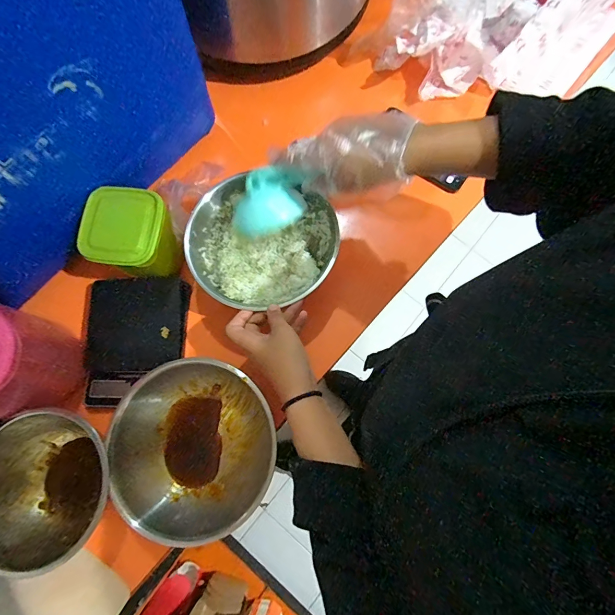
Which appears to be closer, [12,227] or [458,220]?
[12,227]

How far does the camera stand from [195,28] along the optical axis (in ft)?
1.77

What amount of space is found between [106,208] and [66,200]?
44mm

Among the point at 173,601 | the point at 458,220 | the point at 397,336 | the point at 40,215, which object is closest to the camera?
the point at 40,215

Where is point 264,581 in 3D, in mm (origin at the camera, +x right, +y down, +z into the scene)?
(-130, 825, 1082)

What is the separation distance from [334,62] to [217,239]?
1.271ft

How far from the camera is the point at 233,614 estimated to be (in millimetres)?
915

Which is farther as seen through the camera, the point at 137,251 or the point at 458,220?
the point at 458,220

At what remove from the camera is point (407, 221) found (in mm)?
558

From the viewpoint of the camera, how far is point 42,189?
0.41 meters

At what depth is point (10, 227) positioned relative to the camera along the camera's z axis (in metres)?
0.41

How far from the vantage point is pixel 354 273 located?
52.5 centimetres

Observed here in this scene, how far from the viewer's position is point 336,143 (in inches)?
14.35

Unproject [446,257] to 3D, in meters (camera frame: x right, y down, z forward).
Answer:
(0.536, -0.192, 1.384)

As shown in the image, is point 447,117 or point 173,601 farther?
point 173,601

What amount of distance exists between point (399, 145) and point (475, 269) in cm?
116.9

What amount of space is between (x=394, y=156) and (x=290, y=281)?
8.46 inches

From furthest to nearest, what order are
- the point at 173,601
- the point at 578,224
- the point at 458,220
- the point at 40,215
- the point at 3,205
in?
1. the point at 173,601
2. the point at 458,220
3. the point at 40,215
4. the point at 3,205
5. the point at 578,224

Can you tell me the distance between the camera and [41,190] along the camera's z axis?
405 millimetres

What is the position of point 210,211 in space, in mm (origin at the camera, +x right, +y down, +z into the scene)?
(-137, -136, 507)

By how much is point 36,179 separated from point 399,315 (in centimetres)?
118.9

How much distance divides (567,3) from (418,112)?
10.60 inches

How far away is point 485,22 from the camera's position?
61.6cm
